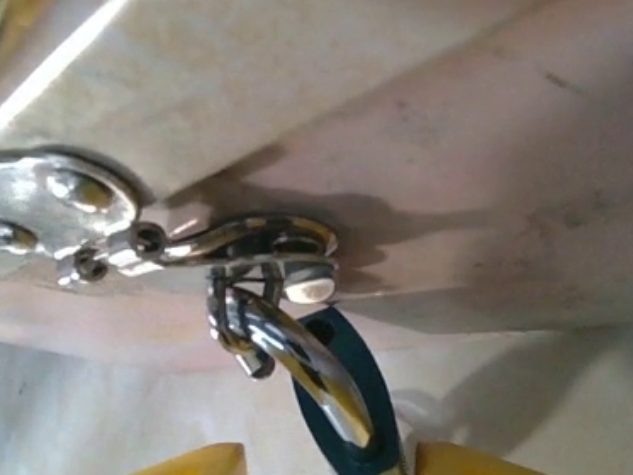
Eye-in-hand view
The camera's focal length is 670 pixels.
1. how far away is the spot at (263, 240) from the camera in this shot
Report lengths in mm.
72 millimetres
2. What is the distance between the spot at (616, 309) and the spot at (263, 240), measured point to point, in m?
0.051 metres
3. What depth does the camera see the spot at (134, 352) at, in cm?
15.4 centimetres
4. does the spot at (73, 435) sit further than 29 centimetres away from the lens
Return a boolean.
false
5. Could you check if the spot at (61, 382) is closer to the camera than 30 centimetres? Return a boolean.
true
